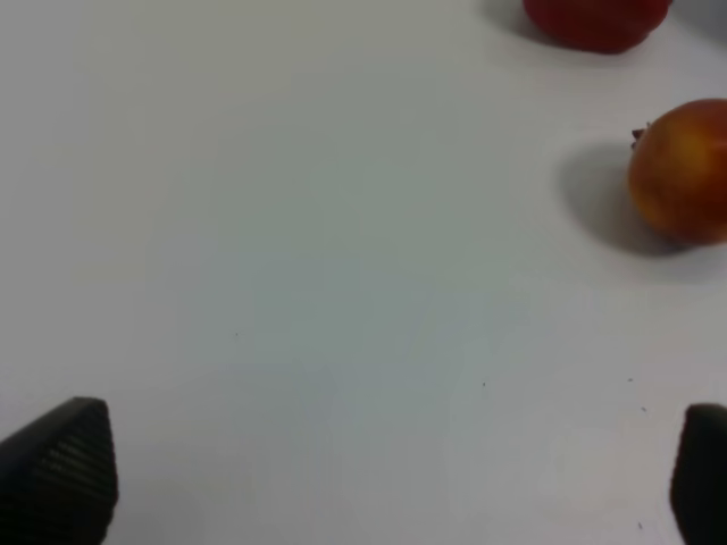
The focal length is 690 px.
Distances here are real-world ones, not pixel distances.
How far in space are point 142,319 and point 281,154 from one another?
0.454 ft

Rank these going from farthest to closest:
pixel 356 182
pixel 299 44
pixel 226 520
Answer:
1. pixel 299 44
2. pixel 356 182
3. pixel 226 520

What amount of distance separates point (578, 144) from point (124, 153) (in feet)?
0.963

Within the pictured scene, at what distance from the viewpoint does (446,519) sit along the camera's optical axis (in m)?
0.322

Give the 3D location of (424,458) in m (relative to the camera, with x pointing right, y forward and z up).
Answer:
(0.030, 0.338, -0.092)

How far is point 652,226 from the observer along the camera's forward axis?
0.396m

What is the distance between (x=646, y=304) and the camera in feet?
1.266

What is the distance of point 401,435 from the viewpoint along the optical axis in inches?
13.55

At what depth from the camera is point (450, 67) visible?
493 millimetres

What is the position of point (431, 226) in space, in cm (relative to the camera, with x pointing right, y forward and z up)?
(4.1, 41.5, 2.5)

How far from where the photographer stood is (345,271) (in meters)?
0.397

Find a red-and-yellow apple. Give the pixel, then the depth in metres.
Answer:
(683, 172), 0.369 metres

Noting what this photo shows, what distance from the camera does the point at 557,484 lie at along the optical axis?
0.330m

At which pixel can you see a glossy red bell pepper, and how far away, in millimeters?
[596, 19], 471 millimeters

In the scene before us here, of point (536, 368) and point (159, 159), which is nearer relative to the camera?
point (536, 368)

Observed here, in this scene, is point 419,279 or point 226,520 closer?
point 226,520

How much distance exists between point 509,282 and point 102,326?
227mm

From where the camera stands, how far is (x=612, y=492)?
1.077 ft

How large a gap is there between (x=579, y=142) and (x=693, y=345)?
0.152 metres
